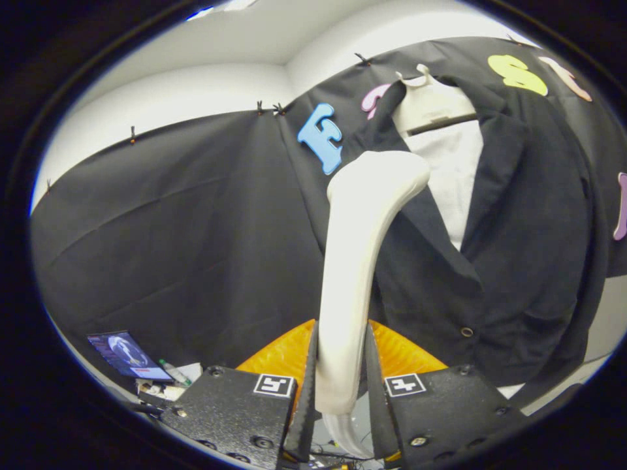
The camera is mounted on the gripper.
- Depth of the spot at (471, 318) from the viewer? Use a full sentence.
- From the lens, the spot at (471, 318) is about 22.4 cm away.
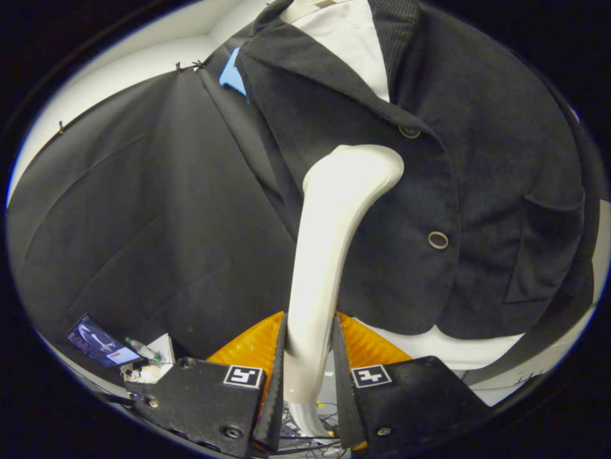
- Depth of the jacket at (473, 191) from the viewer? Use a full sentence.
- From the lens, the jacket at (473, 191) is about 12.8 cm away.
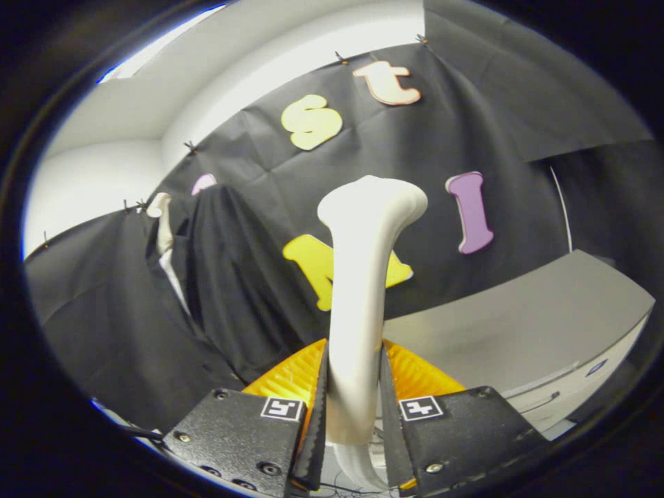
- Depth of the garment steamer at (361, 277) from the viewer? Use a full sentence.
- From the lens, the garment steamer at (361, 277) is about 12.5 cm away.
